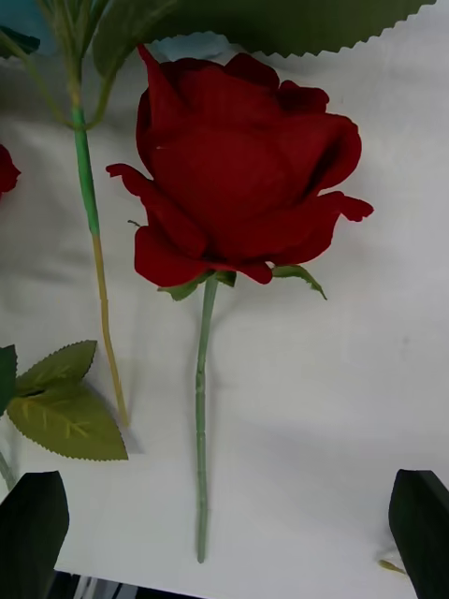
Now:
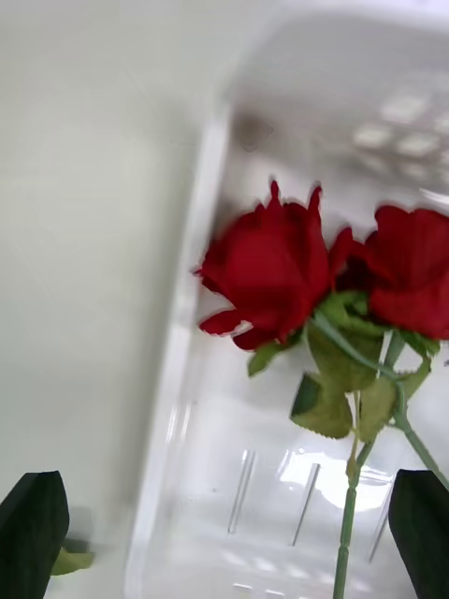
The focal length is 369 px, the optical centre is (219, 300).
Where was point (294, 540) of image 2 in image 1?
out of view
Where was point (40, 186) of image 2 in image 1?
out of view
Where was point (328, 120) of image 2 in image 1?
out of view
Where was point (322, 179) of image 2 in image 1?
out of view
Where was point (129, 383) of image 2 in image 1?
out of view
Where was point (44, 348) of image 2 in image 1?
out of view
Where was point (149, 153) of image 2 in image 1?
out of view
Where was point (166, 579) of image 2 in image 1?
out of view
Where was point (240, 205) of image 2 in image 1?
out of view
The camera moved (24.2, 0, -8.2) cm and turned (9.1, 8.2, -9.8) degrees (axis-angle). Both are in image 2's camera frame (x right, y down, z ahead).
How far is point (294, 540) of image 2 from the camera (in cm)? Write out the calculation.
Match in image 1: out of view, so can't triangulate
Depth ≈ 28.1 cm
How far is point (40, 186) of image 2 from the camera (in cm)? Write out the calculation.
Match in image 1: out of view, so can't triangulate
Depth ≈ 24.2 cm
